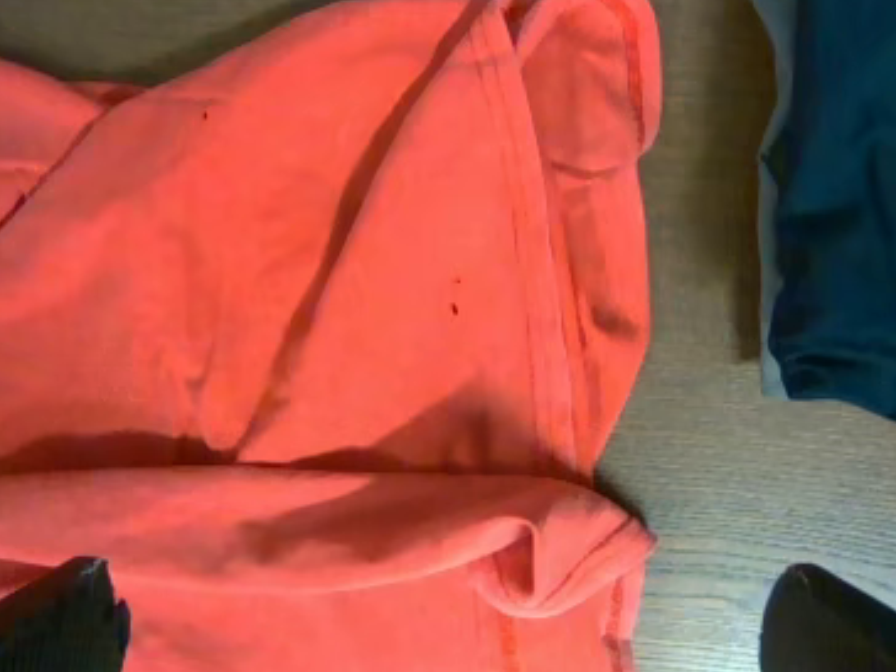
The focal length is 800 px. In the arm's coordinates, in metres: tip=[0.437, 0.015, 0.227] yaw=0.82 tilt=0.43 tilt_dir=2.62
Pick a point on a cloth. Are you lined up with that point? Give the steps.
Cloth: at (205, 328)
Going straight down, the gripper lands at: (501, 394)
Gap right in the picture ≈ -0.122 m
Gap up in the picture ≈ 0.024 m
Picture right, in the arm's axes = (cos(yaw), sin(yaw)) = (cos(0.82), sin(0.82)) = (0.682, 0.731)
Picture up, in the arm's axes = (-sin(yaw), cos(yaw)) = (-0.731, 0.682)
Move = gap right · picture right + gap up · picture up = -0.122 · (0.682, 0.731) + 0.024 · (-0.731, 0.682) = (-0.101, -0.073) m
New position = tip + move = (0.437, 0.015) + (-0.101, -0.073) = (0.336, -0.058) m
Length of the move = √((-0.101)² + (-0.073)²) = 0.125 m
Lined up (within 0.02 m)? 0.125 ≥ 0.02, so no
